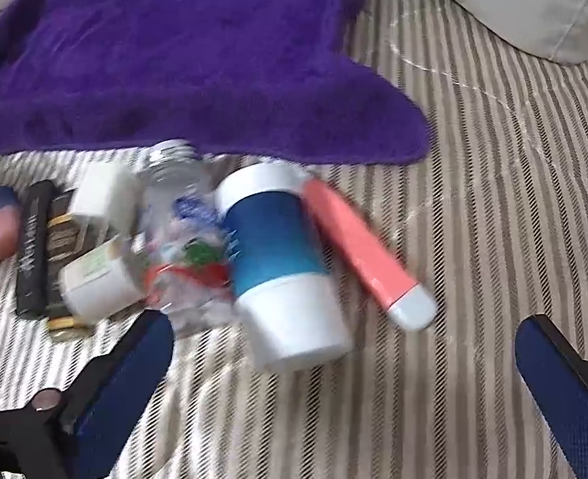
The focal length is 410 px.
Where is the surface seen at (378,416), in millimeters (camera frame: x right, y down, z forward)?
(30, 67, 139)

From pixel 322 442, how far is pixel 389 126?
0.453ft

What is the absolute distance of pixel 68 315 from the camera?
163 mm

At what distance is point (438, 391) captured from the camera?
14.0 cm

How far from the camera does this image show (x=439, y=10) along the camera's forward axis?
23.6 centimetres

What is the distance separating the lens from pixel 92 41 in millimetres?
262

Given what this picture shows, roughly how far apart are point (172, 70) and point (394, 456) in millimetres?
238

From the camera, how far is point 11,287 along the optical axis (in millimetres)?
184

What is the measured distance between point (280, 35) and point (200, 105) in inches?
3.73

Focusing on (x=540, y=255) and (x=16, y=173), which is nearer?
(x=540, y=255)

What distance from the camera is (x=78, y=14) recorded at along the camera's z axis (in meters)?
0.287

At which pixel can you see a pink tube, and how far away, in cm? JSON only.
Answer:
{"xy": [366, 254], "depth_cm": 15.7}

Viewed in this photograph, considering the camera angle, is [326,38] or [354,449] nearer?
[354,449]

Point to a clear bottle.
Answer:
(185,231)

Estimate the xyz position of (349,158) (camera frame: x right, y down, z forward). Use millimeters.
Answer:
(26, -37, 184)

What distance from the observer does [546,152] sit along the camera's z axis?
6.99 inches

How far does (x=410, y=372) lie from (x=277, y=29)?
21.3 cm

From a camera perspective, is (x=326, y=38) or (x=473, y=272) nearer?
(x=473, y=272)

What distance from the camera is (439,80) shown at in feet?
0.675
